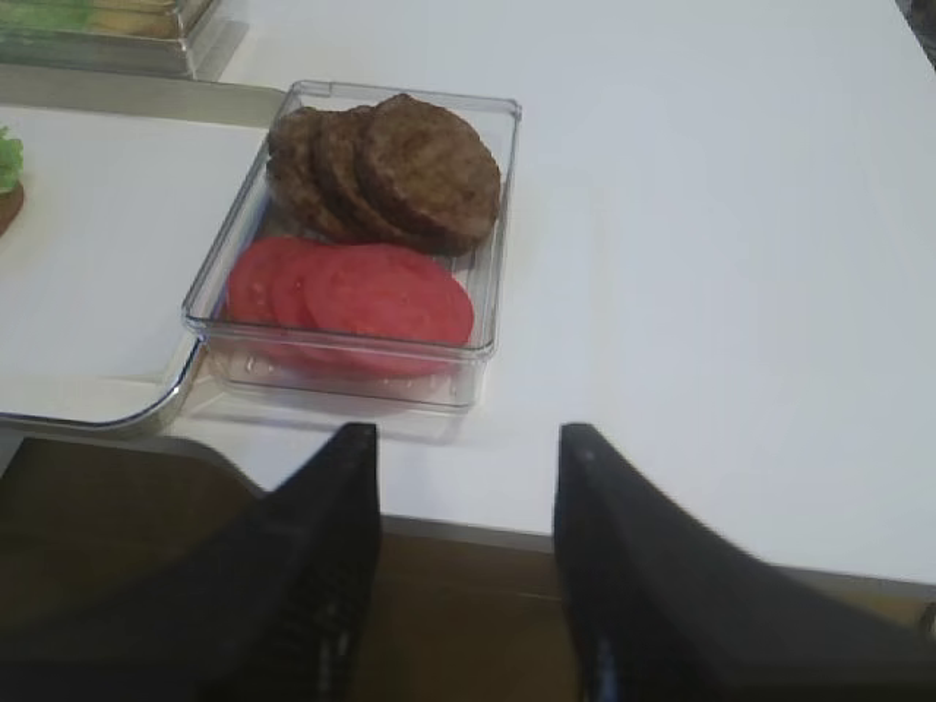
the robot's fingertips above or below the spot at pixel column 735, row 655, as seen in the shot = above
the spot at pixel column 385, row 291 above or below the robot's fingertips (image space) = above
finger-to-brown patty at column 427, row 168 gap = 0.277 m
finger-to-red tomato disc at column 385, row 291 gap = 0.224 m
